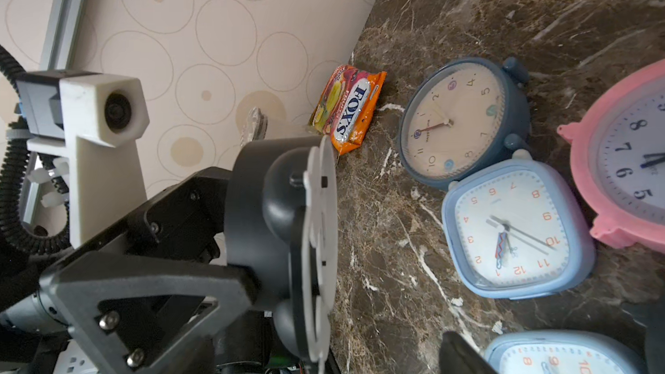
**How far sideways, vertically and forward or back is the twin-bell alarm clock @ (662, 140) from the tool tip, in centimeters?**
right by 20.0 / up by 2.7 / forward by 10.9

